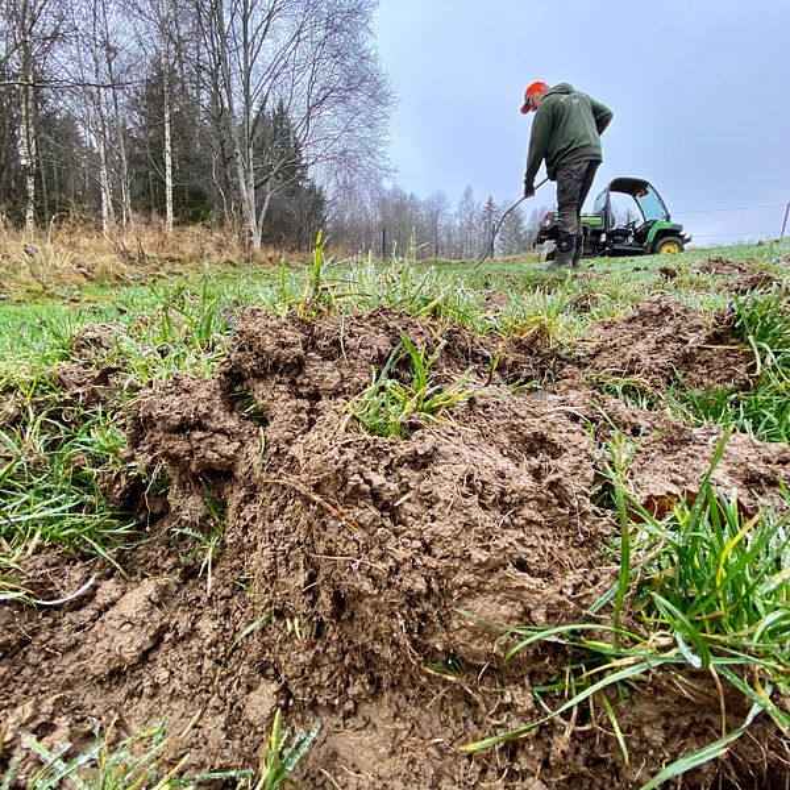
[request] I'd like the distance from the camera to the spot at [163, 622].
A: 4.9 feet
B: 9.2 feet
C: 2.6 feet
[reply] A
[request] Okay, the man at [565, 156] versus the spot at [394, 672]: which one's closer to the camera?
A: the spot at [394, 672]
B: the man at [565, 156]
[reply] A
[request] What's the depth to the dark trousers at [573, 194]?
A: 33.0 feet
B: 16.3 feet
C: 8.1 feet
[reply] B
[request] Which is nearer to the camera, would you say: the spot at [385, 365] or the spot at [504, 572]?
A: the spot at [385, 365]
B: the spot at [504, 572]
[reply] B
